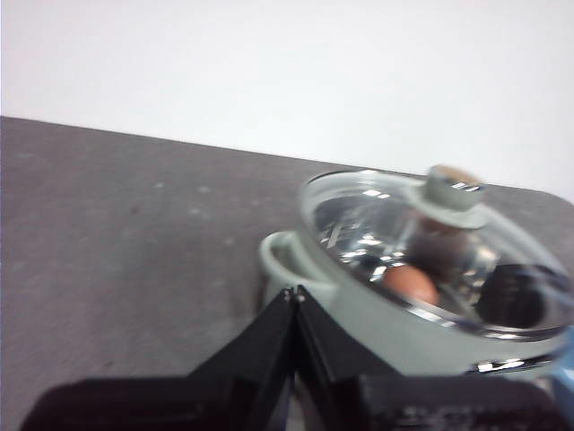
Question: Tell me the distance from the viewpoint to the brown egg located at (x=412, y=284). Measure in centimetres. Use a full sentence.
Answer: The estimated depth of the brown egg located at (x=412, y=284) from the camera is 37.2 centimetres.

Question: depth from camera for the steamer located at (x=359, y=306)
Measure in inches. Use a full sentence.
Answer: Measured from the camera, the steamer located at (x=359, y=306) is 10.7 inches away.

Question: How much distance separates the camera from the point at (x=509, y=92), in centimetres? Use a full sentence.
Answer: The estimated depth of the point at (x=509, y=92) from the camera is 91.4 centimetres.

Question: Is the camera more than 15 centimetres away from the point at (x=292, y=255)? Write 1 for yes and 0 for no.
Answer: 1

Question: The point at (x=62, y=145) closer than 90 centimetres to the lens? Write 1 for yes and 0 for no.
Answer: 1

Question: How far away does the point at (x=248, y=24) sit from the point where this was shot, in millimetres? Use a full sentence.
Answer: The point at (x=248, y=24) has a depth from the camera of 714 millimetres.

